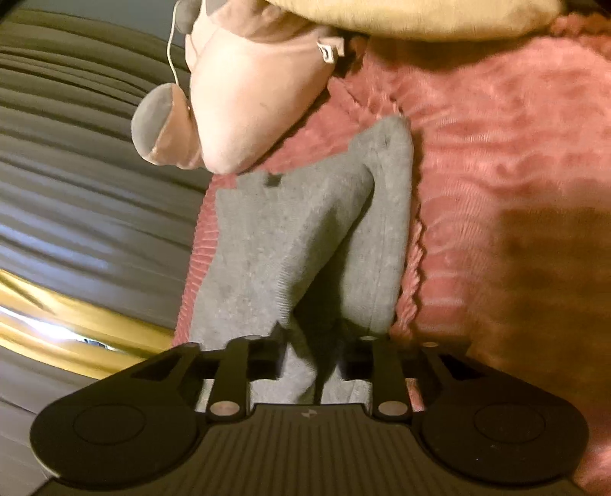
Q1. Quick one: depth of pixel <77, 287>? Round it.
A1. about 93 centimetres

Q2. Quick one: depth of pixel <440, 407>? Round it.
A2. about 5 centimetres

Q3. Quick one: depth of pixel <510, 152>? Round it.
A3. about 10 centimetres

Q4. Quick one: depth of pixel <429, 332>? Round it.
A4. about 11 centimetres

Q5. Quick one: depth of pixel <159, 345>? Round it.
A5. about 113 centimetres

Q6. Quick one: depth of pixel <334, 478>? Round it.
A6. about 4 centimetres

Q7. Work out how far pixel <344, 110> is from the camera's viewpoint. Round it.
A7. about 21 centimetres

